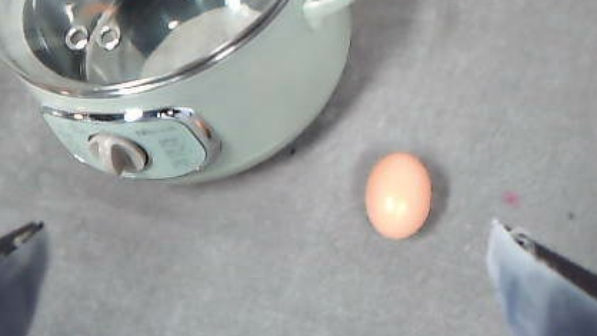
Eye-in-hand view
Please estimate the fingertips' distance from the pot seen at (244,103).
~28.0 cm.
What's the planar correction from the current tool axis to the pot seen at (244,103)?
2.4 cm to the left / 6.9 cm down.
